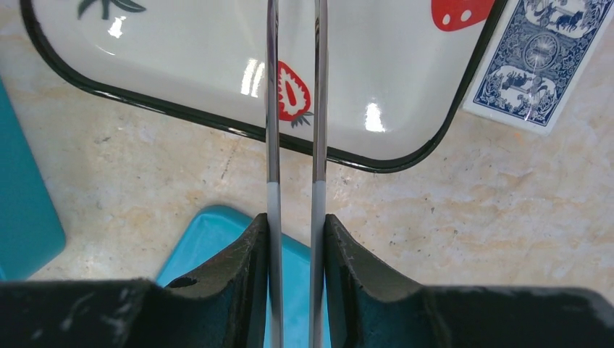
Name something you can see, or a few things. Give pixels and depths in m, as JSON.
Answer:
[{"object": "glossy tray", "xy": [187, 66], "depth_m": 0.201}]

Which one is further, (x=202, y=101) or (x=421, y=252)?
(x=421, y=252)

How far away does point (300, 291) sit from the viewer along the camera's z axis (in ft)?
0.84

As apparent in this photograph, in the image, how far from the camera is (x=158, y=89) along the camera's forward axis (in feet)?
0.67

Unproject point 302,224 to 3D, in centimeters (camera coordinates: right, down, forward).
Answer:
(-0.4, 3.8, 24.4)

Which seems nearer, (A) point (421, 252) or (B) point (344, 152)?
(B) point (344, 152)

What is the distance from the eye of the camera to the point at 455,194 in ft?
0.79

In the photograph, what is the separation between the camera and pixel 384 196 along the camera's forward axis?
9.40 inches

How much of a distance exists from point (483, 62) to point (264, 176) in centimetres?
16.1

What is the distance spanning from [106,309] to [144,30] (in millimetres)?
209

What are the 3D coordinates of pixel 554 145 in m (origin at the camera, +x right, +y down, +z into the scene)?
(0.183, -0.023, 0.230)

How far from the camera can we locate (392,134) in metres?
0.22

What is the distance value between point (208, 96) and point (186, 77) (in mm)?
18

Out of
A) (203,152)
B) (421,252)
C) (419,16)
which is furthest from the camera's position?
(421,252)

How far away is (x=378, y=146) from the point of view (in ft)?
0.72

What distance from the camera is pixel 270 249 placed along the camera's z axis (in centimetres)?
11.6

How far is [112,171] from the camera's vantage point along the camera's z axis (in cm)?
22.6

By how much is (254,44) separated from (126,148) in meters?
0.12
